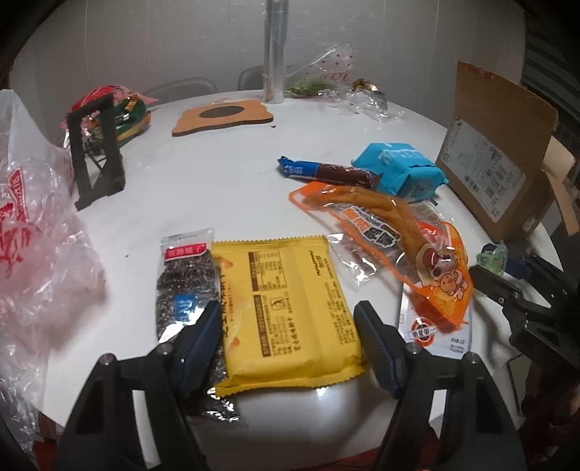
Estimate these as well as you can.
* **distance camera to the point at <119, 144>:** 30.5 cm
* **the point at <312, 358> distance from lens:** 9.2 cm
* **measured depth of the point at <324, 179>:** 20.9 cm
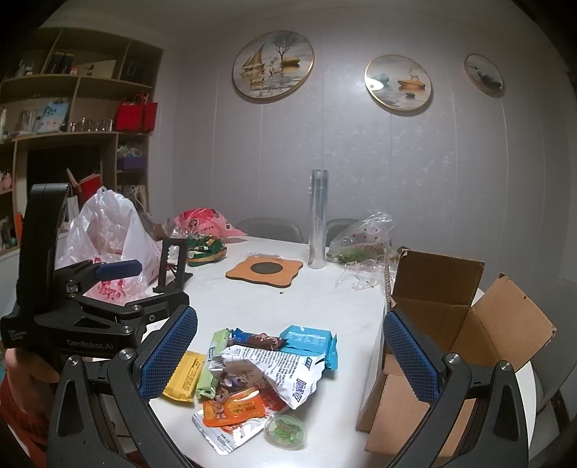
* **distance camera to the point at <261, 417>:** 19.6 cm
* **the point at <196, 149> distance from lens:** 146.3 cm
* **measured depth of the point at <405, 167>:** 103.2 cm
